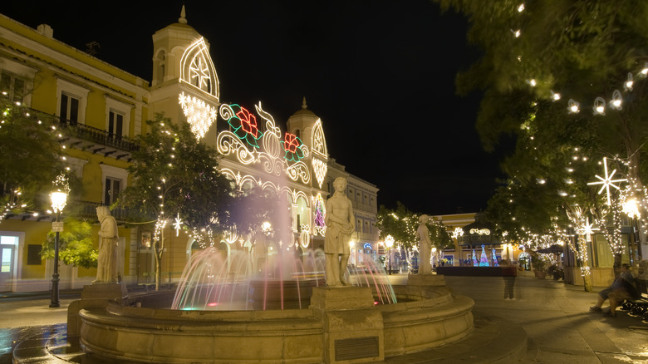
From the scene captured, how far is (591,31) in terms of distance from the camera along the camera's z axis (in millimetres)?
5078

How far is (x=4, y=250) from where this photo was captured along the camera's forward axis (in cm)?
2248

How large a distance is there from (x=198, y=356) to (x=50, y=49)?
24.0 m

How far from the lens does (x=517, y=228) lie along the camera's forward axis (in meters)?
36.1

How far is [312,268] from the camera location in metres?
38.6

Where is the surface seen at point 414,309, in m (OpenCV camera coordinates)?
(1.60, 2.25, 7.73)

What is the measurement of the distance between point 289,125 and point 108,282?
118 ft

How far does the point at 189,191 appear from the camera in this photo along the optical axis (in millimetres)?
22234

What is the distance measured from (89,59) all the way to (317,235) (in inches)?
1043

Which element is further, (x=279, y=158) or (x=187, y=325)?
(x=279, y=158)

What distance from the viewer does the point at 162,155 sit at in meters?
21.4

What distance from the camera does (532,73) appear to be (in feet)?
17.0

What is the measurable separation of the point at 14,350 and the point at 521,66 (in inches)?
374

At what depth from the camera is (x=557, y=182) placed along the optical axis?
19.3 m

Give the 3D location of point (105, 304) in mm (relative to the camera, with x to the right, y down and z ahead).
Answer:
(-4800, 2687, 9617)

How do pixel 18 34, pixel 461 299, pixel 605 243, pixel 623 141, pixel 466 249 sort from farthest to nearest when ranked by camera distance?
pixel 466 249, pixel 605 243, pixel 18 34, pixel 623 141, pixel 461 299

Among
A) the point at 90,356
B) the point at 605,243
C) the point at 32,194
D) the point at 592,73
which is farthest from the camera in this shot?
the point at 605,243

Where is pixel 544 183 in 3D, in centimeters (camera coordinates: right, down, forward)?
(1060, 6, 2108)

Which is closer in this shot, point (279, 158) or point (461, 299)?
point (461, 299)

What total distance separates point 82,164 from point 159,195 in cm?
693

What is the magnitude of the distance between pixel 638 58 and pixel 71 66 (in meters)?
27.4

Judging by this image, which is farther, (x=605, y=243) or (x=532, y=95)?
(x=605, y=243)

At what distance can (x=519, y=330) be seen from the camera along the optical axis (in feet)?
28.7
